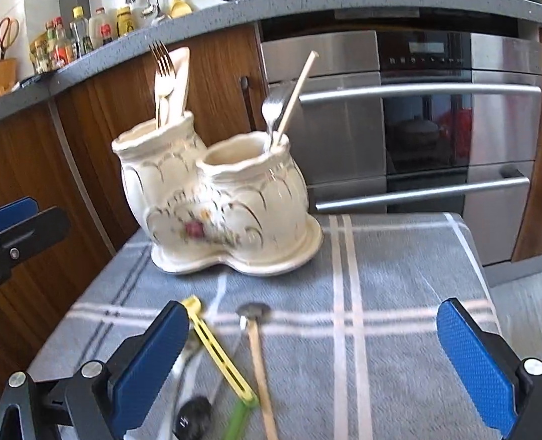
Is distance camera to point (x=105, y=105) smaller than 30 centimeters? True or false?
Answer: false
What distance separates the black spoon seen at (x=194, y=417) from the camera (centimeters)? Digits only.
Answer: 17.8
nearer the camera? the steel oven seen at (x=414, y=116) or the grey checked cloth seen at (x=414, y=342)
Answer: grey checked cloth
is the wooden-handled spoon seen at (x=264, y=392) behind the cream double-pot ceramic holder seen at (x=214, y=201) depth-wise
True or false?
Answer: false
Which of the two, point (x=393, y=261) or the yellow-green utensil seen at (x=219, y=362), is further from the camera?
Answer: point (x=393, y=261)
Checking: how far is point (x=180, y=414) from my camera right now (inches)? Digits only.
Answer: 7.0
